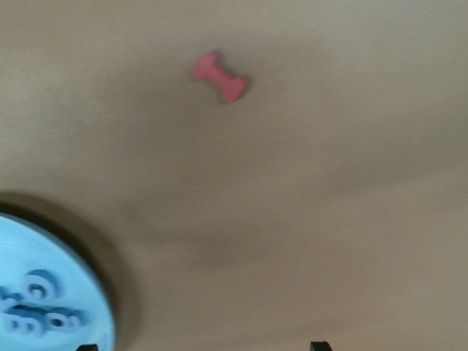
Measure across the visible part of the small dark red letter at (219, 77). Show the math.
True size ~ 3.3 cm
Edges: (198, 60), (240, 95)
Size in the image = sqrt((240 - 198)**2 + (95 - 60)**2) = 55 px
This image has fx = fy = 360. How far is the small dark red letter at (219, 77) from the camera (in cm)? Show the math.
Depth = focal length * true size / size in the image = 360 * 3.3 / 55 = 21.6 cm
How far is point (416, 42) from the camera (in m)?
0.20
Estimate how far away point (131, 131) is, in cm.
24.7
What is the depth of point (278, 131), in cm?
23.6
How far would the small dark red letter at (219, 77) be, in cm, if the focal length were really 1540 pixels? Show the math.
Depth = focal length * true size / size in the image = 1540 * 3.3 / 55 = 92.4 cm
